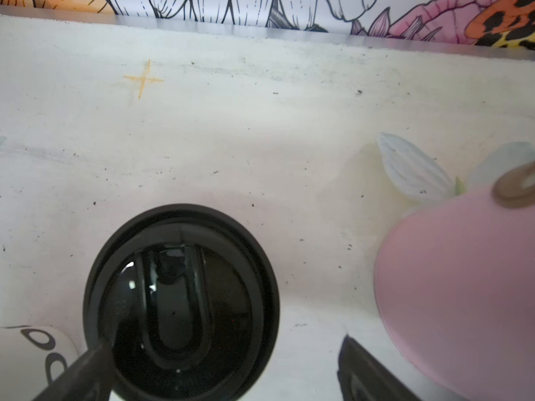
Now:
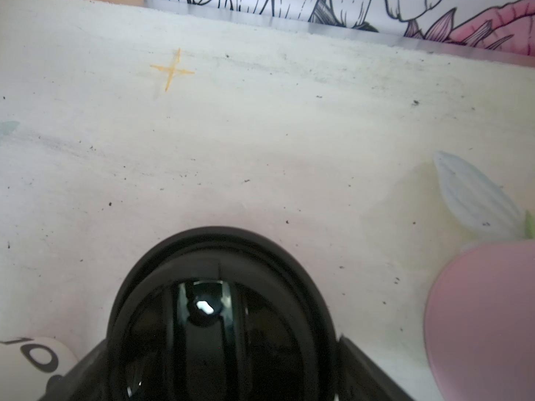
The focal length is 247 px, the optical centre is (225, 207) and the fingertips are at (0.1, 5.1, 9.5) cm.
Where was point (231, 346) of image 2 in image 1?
[194, 296]
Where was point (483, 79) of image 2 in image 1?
[416, 67]
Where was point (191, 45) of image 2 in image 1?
[160, 56]
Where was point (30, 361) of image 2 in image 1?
[30, 340]
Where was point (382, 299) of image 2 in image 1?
[337, 263]
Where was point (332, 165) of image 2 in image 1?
[290, 152]
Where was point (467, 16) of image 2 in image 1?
[400, 13]
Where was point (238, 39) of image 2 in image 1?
[202, 47]
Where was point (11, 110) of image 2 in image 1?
out of view
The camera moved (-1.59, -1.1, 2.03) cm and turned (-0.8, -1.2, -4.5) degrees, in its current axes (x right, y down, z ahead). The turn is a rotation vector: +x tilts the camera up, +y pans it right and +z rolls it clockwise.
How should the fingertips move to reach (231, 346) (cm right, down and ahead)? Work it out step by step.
Match in image 1: (194, 296)
Lens distortion: small
With the camera's turn undone = (194, 296) rotated by (0.8, 1.2, 4.5) degrees = (193, 289)
Parallax in y = 289 - 346 = -57 px
Pixels from centre = 289 - 207 = 82 px
Depth = (focal length · move down - pixels from centre · move ahead) / parallax = (247 · (-1.1) - 82 · 2.03) / (-57) = (-271.7 - 166.46) / (-57) = -438.16 / (-57) = 7.7 cm
Right of the camera ≈ 0.2 cm
Down from the camera ≈ 4.0 cm
Offset = (right, down, depth) - fingertips = (0.2, 4.0, 7.7) - (0.1, 5.1, 9.5) = (0.1, -1.1, -1.8) cm
Would the fingertips close on that exact spot? maybe
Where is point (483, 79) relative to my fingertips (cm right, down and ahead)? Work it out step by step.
Match in image 1: (416, 67)
Lens distortion: small
With the camera's turn undone = (416, 67) rotated by (0.8, 1.2, 4.5) degrees = (437, 76)
Parallax in x = 437 - 483 = -46 px
Pixels from centre = 437 - 225 = 212 px
Depth = (focal length · move right - pixels from centre · move ahead) / parallax = (247 · (-1.59) - 212 · 2.03) / (-46) = (-392.73 - 430.36) / (-46) = -823.09 / (-46) = 17.9 cm
Right of the camera ≈ 18.7 cm
Down from the camera ≈ -8.7 cm
Offset = (right, down, depth) - fingertips = (18.7, -8.7, 17.9) - (0.1, 5.1, 9.5) = (18.6, -13.8, 8.4) cm
Would the fingertips close on that exact spot? no
